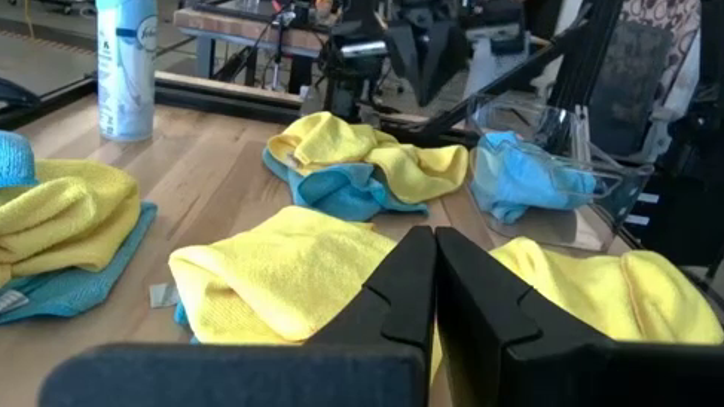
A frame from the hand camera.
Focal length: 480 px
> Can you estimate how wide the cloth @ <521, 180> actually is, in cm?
12.7
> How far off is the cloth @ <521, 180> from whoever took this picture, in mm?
543
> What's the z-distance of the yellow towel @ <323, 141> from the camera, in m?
0.580
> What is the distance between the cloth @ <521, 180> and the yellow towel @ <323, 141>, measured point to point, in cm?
23.5
